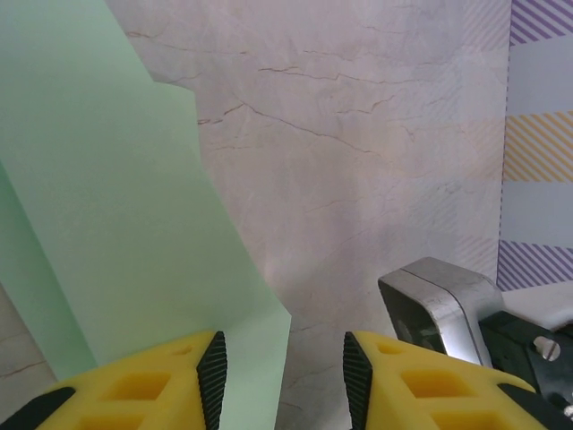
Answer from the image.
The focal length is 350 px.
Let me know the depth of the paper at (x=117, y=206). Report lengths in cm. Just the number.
9
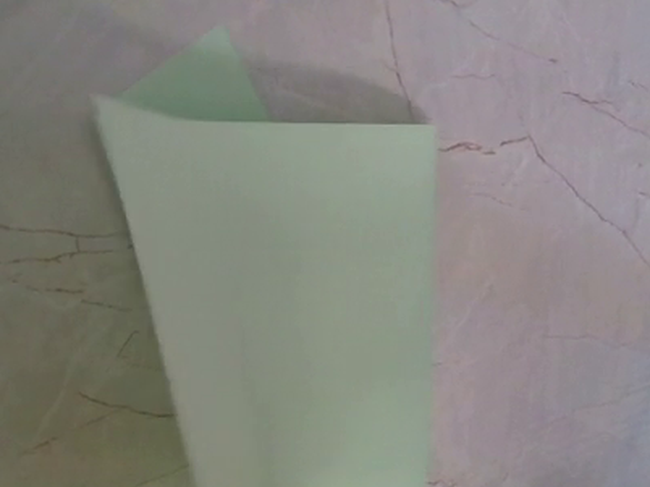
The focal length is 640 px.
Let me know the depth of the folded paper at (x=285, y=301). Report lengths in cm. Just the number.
12
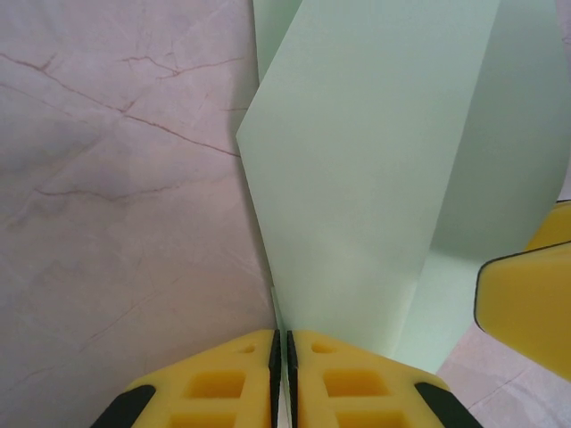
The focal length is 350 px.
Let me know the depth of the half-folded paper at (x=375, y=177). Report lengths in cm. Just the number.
10
